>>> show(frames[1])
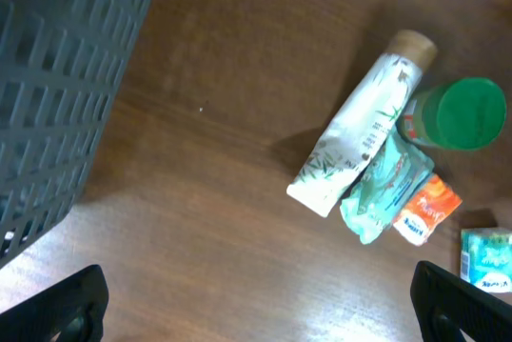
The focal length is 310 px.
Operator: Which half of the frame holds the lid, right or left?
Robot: Right
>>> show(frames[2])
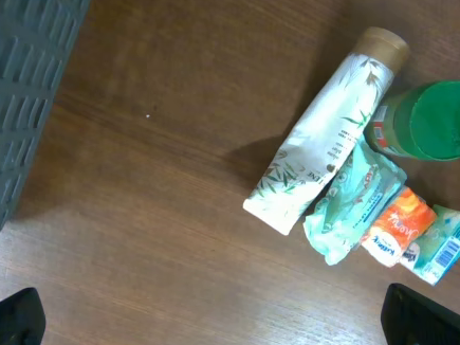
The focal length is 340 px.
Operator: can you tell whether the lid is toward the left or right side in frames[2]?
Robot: Right
